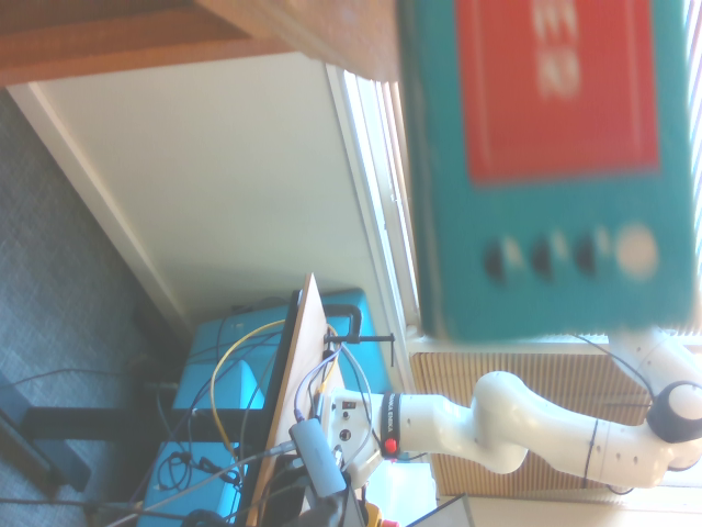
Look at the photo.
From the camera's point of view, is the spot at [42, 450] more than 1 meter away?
Yes
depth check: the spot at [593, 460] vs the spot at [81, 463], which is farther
The spot at [81, 463]
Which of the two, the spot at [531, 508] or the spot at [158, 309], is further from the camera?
The spot at [531, 508]
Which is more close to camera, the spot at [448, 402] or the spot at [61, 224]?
The spot at [448, 402]
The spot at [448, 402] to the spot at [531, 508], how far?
Approx. 1.81 meters
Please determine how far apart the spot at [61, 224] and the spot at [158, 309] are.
Approx. 0.57 meters
